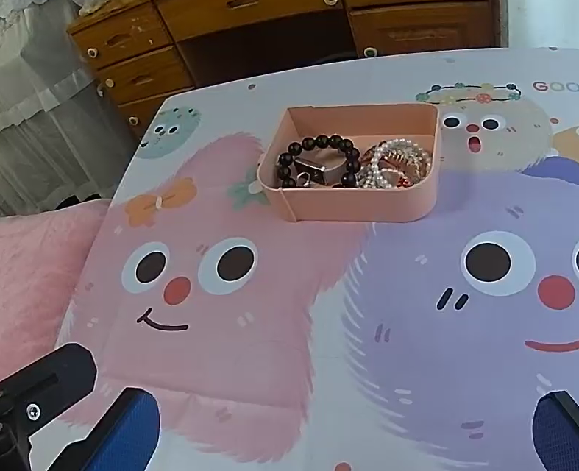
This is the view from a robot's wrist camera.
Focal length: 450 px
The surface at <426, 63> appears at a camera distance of 0.577 meters.
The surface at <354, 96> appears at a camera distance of 0.576 meters.
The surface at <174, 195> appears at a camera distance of 0.571 meters.
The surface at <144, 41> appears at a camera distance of 1.199 meters.
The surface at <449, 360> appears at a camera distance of 0.331 meters.
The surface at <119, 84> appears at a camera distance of 1.348 meters.
